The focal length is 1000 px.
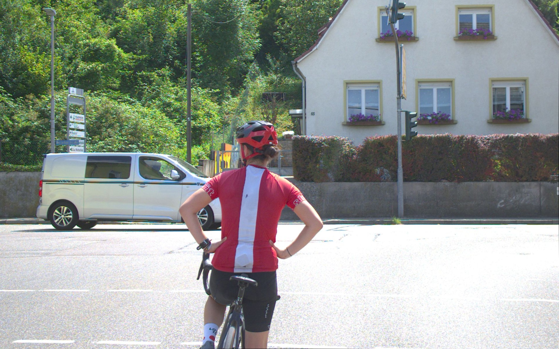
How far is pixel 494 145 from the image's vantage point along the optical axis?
30.0m

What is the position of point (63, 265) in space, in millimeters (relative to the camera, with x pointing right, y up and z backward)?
(-3167, -1391, -14785)

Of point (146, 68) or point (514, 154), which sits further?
point (146, 68)

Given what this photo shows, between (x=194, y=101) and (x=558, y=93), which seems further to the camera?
(x=194, y=101)

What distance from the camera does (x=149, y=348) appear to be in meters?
8.07

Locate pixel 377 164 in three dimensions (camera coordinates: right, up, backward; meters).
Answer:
(3.03, 0.19, -30.22)

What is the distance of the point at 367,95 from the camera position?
1424 inches

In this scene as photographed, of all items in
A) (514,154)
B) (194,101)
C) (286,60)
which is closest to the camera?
(514,154)

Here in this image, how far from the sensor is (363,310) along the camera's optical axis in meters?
10.2

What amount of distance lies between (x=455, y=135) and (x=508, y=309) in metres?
20.0

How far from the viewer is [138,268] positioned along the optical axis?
46.7 ft

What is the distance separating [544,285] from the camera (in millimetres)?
12409

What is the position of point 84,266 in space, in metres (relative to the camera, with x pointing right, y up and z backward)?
(-2.82, -1.39, -14.58)

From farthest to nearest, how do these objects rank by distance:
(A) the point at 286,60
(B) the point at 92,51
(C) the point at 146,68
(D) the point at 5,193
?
(A) the point at 286,60
(C) the point at 146,68
(B) the point at 92,51
(D) the point at 5,193

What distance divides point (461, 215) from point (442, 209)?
59 centimetres

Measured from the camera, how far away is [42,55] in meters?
37.2

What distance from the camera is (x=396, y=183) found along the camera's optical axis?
99.4 feet

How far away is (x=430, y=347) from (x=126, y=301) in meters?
3.90

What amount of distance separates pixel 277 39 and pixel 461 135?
3752 centimetres

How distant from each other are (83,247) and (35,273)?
4.30 m

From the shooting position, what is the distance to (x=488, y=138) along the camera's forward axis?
30058mm

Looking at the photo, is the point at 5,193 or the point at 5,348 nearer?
the point at 5,348

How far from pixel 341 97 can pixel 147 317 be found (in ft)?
87.7
